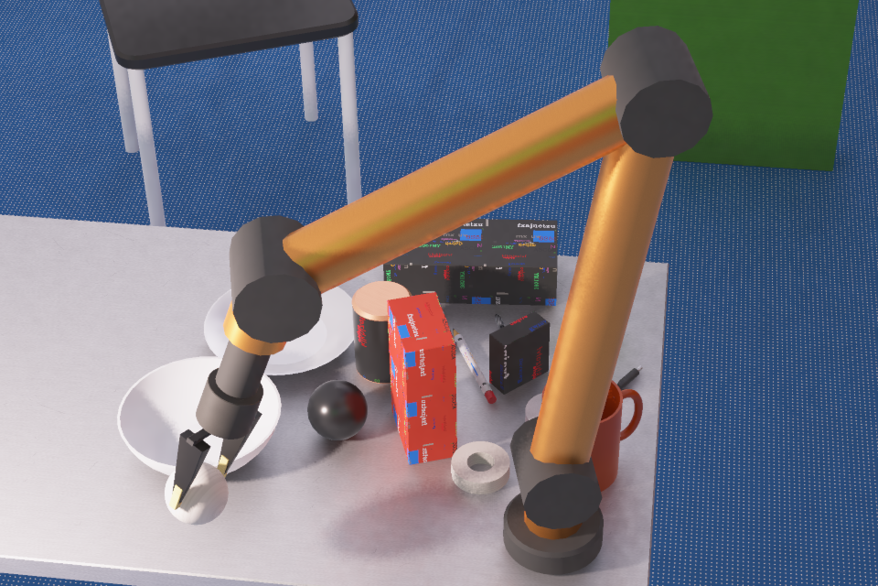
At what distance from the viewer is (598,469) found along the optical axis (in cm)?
203.6

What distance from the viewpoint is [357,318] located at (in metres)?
2.156

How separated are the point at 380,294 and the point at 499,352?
160 millimetres

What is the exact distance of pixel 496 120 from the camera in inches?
148.30

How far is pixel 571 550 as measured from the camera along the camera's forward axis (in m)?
1.947

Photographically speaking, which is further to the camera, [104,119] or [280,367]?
[104,119]

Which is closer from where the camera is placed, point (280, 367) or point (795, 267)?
point (280, 367)

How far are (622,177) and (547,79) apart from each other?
225.0 centimetres

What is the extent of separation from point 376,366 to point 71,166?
65.34 inches

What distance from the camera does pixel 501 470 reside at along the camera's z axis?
6.775 feet

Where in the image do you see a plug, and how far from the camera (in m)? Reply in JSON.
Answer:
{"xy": [629, 377], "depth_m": 2.197}

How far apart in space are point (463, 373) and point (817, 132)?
1.566 m

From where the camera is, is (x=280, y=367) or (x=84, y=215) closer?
(x=280, y=367)

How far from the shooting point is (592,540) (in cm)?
195.9

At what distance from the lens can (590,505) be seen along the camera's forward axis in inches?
75.29

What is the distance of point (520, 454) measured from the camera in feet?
6.327

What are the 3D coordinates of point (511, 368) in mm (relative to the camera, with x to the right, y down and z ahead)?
(88, 91, 2171)

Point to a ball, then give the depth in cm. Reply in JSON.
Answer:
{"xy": [337, 409], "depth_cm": 208.7}

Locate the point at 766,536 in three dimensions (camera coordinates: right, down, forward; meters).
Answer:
(0.522, 0.386, 2.853)
